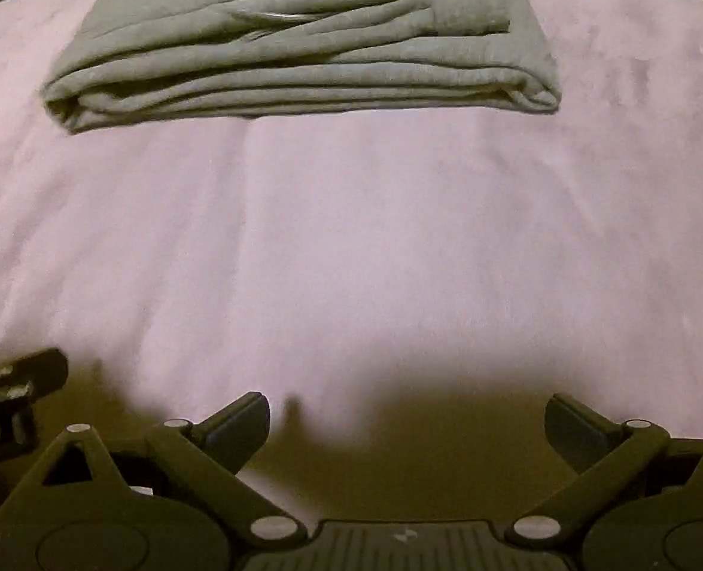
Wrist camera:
For this image, is the camera closer to the point at (x=532, y=246) or not, when compared with the point at (x=292, y=148)?

yes

In terms of distance to the camera, which is greater: the point at (x=344, y=405) or the point at (x=559, y=202)?

The point at (x=559, y=202), it's more distant.

What is the Euclidean distance between the point at (x=559, y=202) and the point at (x=696, y=323) in mm? A rough figure will do.

They're about 100 millimeters apart.

